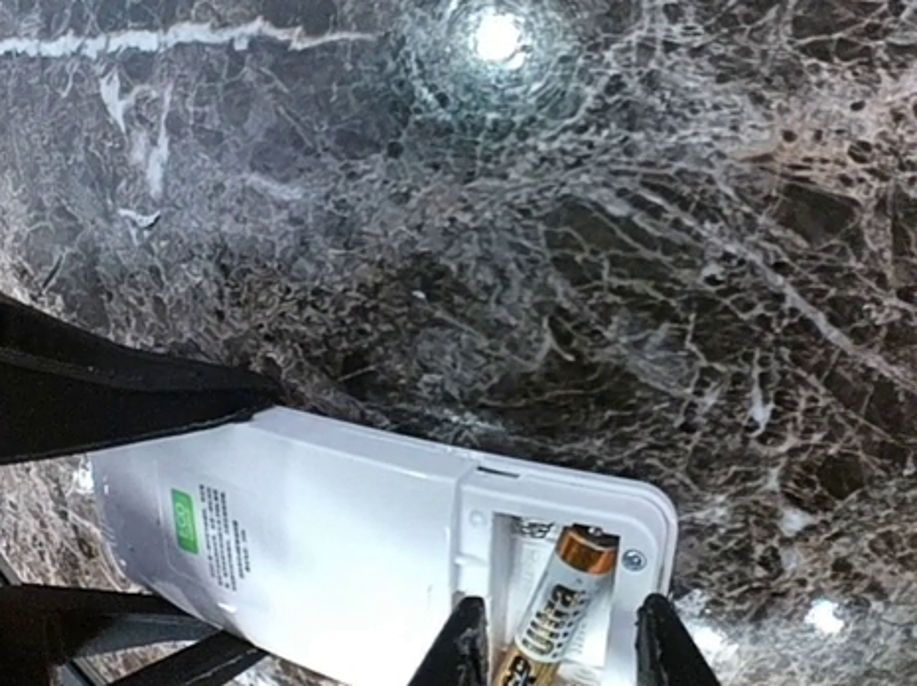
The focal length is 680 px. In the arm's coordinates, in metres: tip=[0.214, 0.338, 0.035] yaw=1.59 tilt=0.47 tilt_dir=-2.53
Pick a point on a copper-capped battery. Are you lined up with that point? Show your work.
Copper-capped battery: at (580, 566)
Spot straight below the gripper: (585, 581)
Error right in the picture ≈ -0.001 m
Error up in the picture ≈ 0.003 m
Picture right, in the arm's axes = (cos(yaw), sin(yaw)) = (cos(1.59), sin(1.59)) = (-0.019, 1.000)
Picture up, in the arm's axes = (-sin(yaw), cos(yaw)) = (-1.000, -0.019)
Move = error right · picture right + error up · picture up = -0.001 · (-0.019, 1.000) + 0.003 · (-1.000, -0.019) = (-0.003, -0.001) m
New position = tip + move = (0.214, 0.338) + (-0.003, -0.001) = (0.211, 0.337) m
Length of the move = √((-0.003)² + (-0.001)²) = 0.003 m
Lined up (within 0.02 m)? 0.003 < 0.02, so yes
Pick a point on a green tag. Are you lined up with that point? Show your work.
Green tag: at (186, 511)
Spot straight below the gripper: (585, 581)
Error right in the picture ≈ -0.086 m
Error up in the picture ≈ 0.002 m
Picture right, in the arm's axes = (cos(yaw), sin(yaw)) = (cos(1.59), sin(1.59)) = (-0.019, 1.000)
Picture up, in the arm's axes = (-sin(yaw), cos(yaw)) = (-1.000, -0.019)
Move = error right · picture right + error up · picture up = -0.086 · (-0.019, 1.000) + 0.002 · (-1.000, -0.019) = (0.000, -0.086) m
New position = tip + move = (0.214, 0.338) + (0.000, -0.086) = (0.214, 0.252) m
Length of the move = √(0.000² + (-0.086)²) = 0.086 m
Lined up (within 0.02 m)? 0.086 ≥ 0.02, so no
